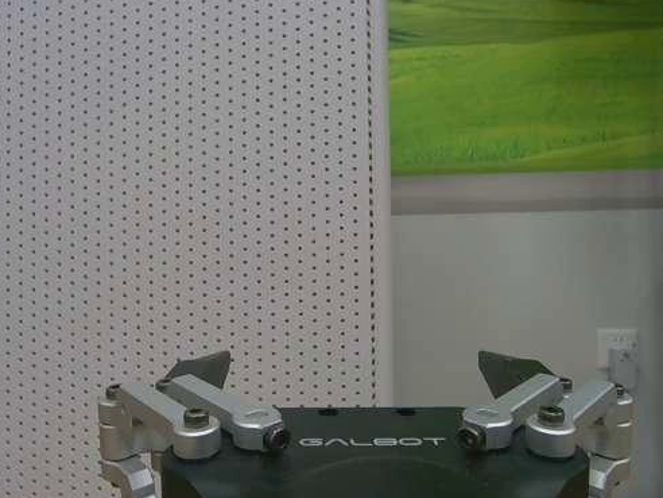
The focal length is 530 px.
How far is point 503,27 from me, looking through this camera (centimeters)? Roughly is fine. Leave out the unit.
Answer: 115
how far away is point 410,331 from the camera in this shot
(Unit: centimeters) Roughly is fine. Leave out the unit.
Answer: 117
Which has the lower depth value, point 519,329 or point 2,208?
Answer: point 2,208
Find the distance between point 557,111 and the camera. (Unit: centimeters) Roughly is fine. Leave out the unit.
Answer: 115
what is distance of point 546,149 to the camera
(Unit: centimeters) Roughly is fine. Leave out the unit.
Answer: 115
